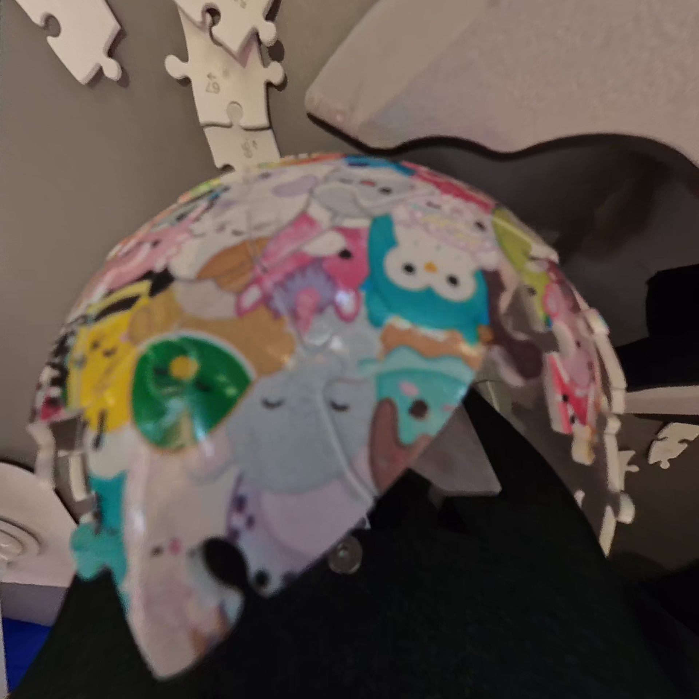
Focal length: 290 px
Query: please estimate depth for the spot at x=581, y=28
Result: Around 1.3 in.
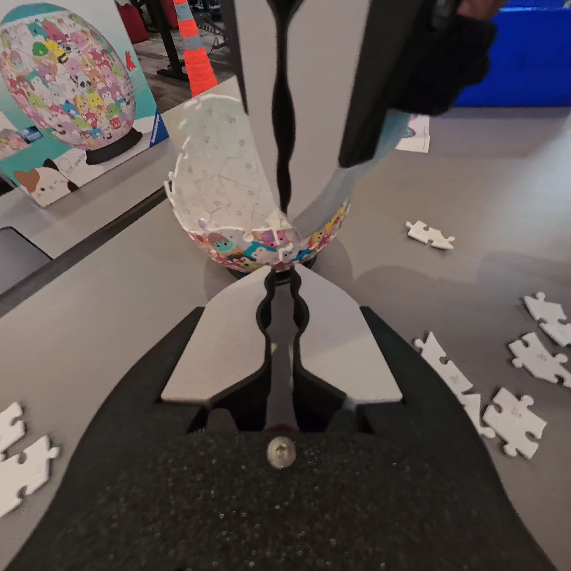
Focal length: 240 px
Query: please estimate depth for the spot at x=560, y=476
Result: Around 5.3 in.
